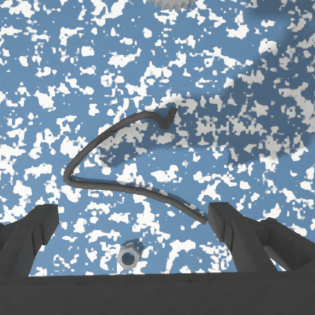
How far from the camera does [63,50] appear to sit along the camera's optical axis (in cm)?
19.3

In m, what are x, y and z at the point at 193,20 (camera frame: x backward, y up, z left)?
(-0.204, 0.111, -0.029)

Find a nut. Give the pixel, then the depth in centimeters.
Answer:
[128, 263], 19.7 centimeters

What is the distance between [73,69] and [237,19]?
14.0 centimetres

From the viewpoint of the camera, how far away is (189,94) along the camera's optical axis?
0.672 feet

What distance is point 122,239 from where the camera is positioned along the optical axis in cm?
20.1

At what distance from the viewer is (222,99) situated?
8.19 inches

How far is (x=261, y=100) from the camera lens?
211 millimetres

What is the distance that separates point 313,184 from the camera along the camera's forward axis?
0.714 feet

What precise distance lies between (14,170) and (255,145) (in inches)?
7.75

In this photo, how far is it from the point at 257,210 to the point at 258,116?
0.079m

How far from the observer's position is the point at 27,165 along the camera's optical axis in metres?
0.192

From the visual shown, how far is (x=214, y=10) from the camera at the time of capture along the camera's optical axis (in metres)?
0.206

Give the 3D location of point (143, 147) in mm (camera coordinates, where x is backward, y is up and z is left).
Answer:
(-202, 8, 11)
